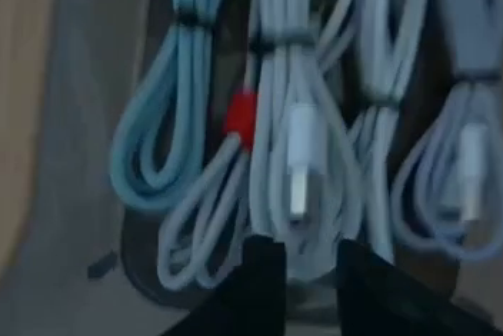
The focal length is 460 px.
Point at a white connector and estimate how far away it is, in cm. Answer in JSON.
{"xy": [470, 139], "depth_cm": 14.7}
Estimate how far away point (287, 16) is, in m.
0.137
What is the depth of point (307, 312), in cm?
16.4
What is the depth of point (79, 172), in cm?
16.1
